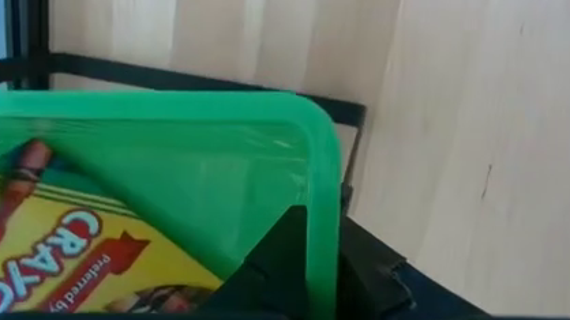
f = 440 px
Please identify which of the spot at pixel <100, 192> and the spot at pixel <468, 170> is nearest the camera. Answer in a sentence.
Comparing how far the spot at pixel <100, 192> and the spot at pixel <468, 170> are from the camera, the nearer is the spot at pixel <100, 192>.
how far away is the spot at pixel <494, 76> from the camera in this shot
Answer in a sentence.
From the viewpoint of this photo, the spot at pixel <494, 76> is 25.7 cm away.
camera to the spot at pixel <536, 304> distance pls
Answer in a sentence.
Seen from the camera, the spot at pixel <536, 304> lies at a depth of 28.9 cm.
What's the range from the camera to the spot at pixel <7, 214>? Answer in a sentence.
The spot at pixel <7, 214> sits 13.3 cm from the camera.
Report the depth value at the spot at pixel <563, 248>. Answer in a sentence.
The range from the camera to the spot at pixel <563, 248> is 27.5 cm.
